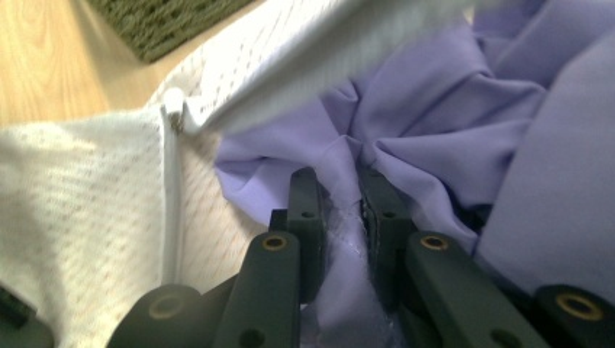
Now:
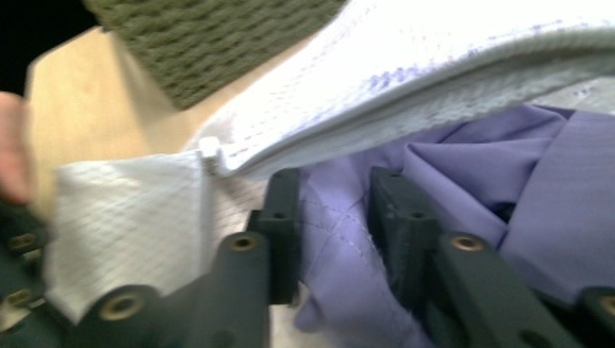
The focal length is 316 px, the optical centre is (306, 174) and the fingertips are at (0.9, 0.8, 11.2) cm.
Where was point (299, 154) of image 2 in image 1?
[271, 101]
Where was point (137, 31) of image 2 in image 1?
out of view
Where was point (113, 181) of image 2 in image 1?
[65, 145]
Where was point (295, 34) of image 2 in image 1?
out of view
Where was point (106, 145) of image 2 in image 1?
[60, 105]
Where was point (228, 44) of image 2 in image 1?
out of view
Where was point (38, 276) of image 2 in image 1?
out of view
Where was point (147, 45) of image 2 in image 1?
out of view
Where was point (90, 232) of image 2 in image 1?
[42, 204]
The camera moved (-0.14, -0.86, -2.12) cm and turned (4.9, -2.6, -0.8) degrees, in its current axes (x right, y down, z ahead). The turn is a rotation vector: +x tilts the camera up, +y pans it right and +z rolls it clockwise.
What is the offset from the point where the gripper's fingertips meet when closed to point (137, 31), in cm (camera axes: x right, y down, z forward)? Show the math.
Same point in image 1: out of view, so can't triangulate
Depth ≈ 20.9 cm
Right of the camera ≈ -11.3 cm
Down from the camera ≈ -9.6 cm
Offset = (right, down, depth) - fingertips = (-11.3, -9.6, 20.9) - (0.9, 0.8, 11.2) = (-12.2, -10.4, 9.7) cm
Between the fingers? no
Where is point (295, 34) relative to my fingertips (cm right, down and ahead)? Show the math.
Same point in image 1: out of view, so can't triangulate
Depth ≈ 26.1 cm
Right of the camera = (x - centre x) × depth / focal length = (295 - 306) × 26.1 / 316 = -0.9 cm
Down from the camera = (y - centre y) × depth / focal length = (34 - 174) × 26.1 / 316 = -11.6 cm
Offset = (right, down, depth) - fingertips = (-0.9, -11.6, 26.1) - (0.9, 0.8, 11.2) = (-1.8, -12.4, 14.9) cm
Between the fingers? no
